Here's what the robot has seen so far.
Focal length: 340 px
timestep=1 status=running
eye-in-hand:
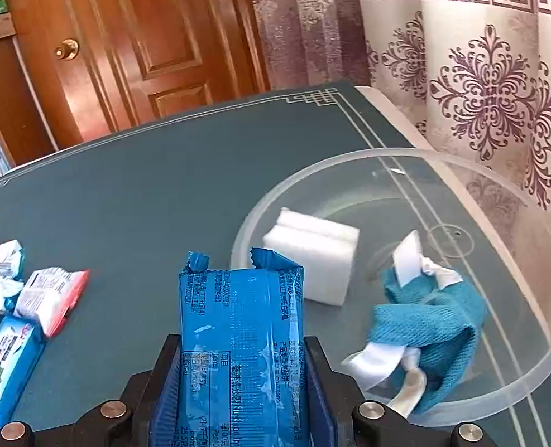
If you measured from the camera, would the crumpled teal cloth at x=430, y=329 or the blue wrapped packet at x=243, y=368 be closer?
the blue wrapped packet
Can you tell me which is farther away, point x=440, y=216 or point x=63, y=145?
point x=63, y=145
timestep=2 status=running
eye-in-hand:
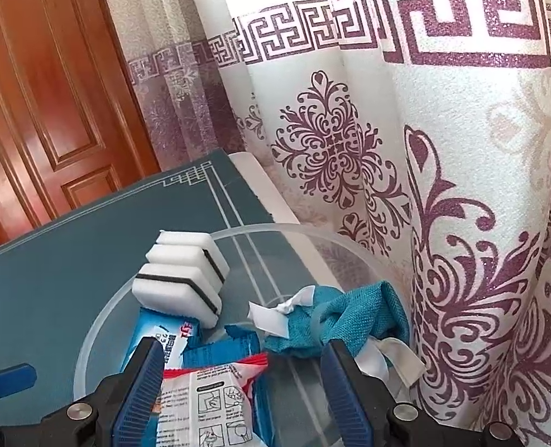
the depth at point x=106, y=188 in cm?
101.7 cm
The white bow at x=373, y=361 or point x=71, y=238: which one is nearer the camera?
the white bow at x=373, y=361
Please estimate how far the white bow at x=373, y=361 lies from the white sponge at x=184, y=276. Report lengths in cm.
14.4 cm
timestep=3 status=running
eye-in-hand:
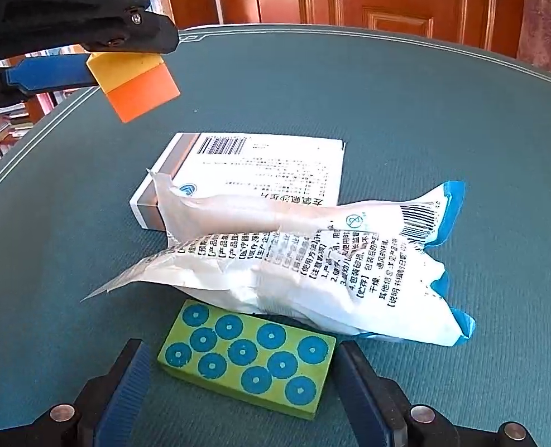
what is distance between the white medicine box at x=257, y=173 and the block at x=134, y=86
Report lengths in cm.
7.3 cm
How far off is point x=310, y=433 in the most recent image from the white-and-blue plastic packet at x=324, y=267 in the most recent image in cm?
5.9 cm
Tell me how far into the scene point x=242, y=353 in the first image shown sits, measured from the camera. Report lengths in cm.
10.5 cm
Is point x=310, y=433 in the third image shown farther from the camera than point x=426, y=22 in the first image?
no
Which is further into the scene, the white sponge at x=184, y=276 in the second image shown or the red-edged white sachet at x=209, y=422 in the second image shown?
the white sponge
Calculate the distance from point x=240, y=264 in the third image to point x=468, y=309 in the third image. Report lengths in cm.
10.0 cm
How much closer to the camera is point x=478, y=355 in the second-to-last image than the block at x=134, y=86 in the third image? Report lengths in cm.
3.4 cm
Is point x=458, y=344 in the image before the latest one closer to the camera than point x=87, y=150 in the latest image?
yes
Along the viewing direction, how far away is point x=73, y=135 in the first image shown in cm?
104.3 cm
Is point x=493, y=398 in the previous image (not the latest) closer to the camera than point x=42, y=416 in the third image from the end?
yes
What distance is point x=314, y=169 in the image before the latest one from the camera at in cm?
34.0 cm
